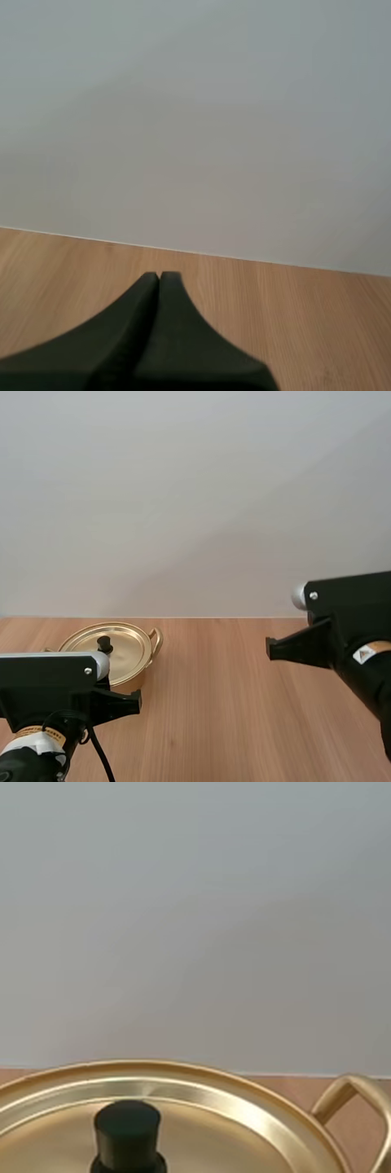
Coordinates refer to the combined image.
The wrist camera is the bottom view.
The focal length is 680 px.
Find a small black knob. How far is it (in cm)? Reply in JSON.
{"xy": [127, 1146], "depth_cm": 22.6}
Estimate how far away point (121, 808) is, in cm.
37.0
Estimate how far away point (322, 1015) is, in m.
0.43
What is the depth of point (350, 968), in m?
0.42
